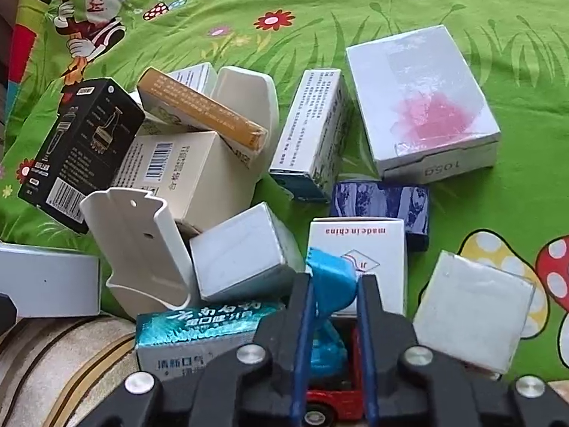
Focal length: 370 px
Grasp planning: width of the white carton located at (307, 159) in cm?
The estimated width of the white carton located at (307, 159) is 3.4 cm.
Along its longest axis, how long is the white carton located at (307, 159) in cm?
Based on the photo, the length of the white carton located at (307, 159) is estimated at 7.8 cm.
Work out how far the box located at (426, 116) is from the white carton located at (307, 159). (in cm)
A straight line from the box located at (426, 116) to the white carton located at (307, 159) would be 6.4 cm long.
